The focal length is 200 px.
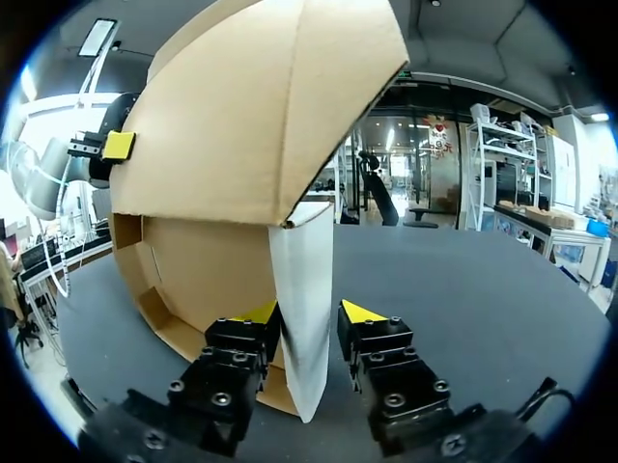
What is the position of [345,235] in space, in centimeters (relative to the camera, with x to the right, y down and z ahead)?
(8.5, 1.0, 51.1)

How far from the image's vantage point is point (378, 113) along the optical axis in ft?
9.358

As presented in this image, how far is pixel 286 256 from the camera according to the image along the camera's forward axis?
68 millimetres

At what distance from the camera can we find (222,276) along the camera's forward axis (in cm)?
13.0

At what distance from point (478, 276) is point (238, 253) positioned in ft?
1.127

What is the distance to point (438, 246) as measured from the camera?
0.388m

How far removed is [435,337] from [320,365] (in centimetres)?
13.3

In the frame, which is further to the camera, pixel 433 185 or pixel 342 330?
pixel 433 185

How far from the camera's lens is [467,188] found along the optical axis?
2.388 meters

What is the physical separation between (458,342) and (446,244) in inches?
12.52

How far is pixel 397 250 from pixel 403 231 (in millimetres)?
147

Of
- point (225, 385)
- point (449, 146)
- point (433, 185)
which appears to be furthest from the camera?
point (433, 185)

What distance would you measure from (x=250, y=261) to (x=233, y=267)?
1.6cm

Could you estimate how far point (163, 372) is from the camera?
0.365 feet

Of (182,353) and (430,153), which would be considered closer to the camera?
(182,353)

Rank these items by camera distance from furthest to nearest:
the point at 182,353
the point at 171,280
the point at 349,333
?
1. the point at 171,280
2. the point at 182,353
3. the point at 349,333

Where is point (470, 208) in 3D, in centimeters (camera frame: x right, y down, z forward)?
(242.4, -35.1, 238.4)

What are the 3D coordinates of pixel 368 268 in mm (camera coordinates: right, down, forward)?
(92, 60, 318)

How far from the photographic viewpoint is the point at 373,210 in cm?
294.8

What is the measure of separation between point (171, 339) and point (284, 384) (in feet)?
0.413

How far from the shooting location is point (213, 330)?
7.2cm

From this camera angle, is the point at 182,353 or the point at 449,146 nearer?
the point at 182,353

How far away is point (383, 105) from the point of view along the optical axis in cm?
270.6
